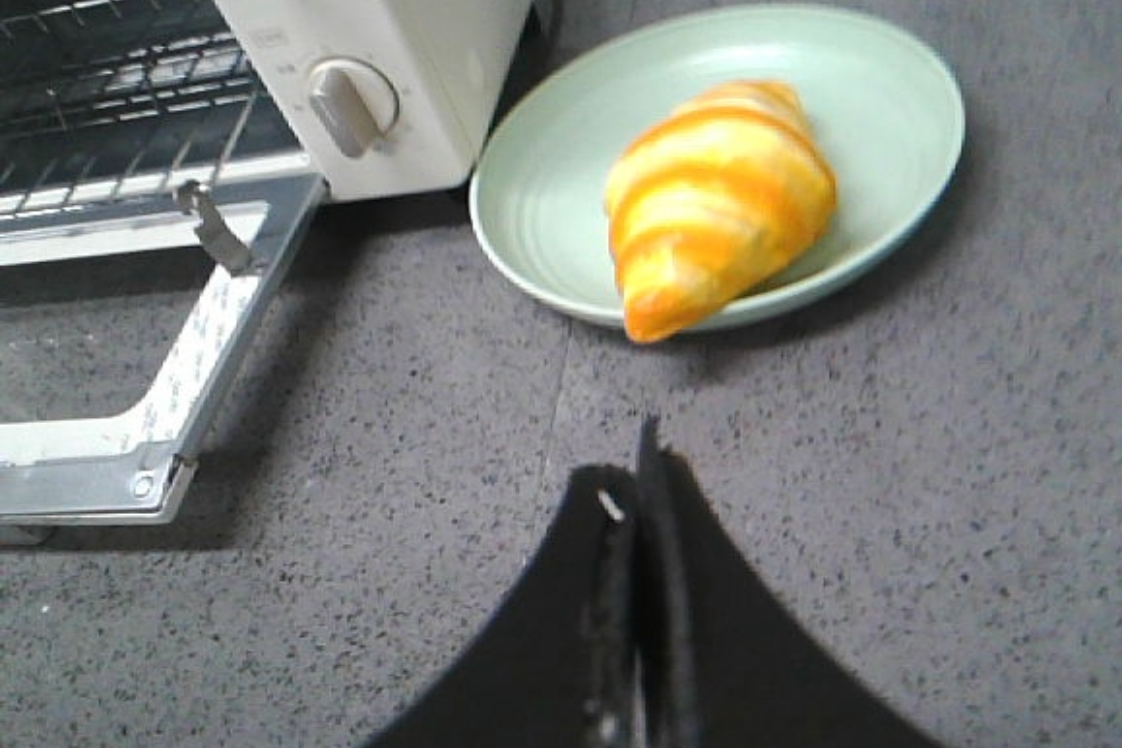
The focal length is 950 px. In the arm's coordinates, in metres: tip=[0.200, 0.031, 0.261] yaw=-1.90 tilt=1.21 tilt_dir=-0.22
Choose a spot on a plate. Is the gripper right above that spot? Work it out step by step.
Plate: at (545, 202)
Where the gripper would land: below the image
Error right in the image ≈ -0.076 m
Error up in the image ≈ 0.262 m
Image right, in the arm's axes = (cos(yaw), sin(yaw)) = (cos(-1.90), sin(-1.90)) = (-0.323, -0.946)
Image up, in the arm's axes = (-sin(yaw), cos(yaw)) = (0.946, -0.323)
Move = error right × image right + error up × image up = -0.076 × (-0.323, -0.946) + 0.262 × (0.946, -0.323) = (0.272, -0.013) m
Target = tip + move = (0.200, 0.031) + (0.272, -0.013) = (0.472, 0.018) m
Distance to move = √(0.272² + (-0.013)²) = 0.272 m
Lined up (within 0.02 m)? 0.272 ≥ 0.02, so no
